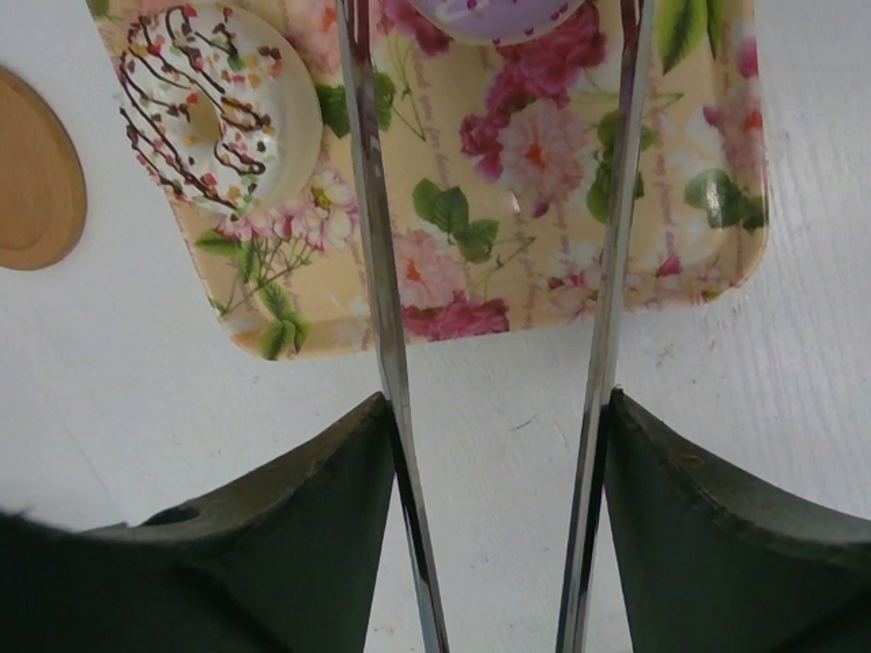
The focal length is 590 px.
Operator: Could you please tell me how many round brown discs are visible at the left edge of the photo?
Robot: There is one round brown disc at the left edge.
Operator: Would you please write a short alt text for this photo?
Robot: A gripper reaches over a flower-patterned tray holding a white donut with dark drizzle and a partly visible purple item.
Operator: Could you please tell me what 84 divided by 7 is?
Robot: 84 divided by 7 is 12.
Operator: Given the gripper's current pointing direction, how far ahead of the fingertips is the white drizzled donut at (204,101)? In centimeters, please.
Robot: 9.9 cm.
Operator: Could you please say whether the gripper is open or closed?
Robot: The gripper is open.
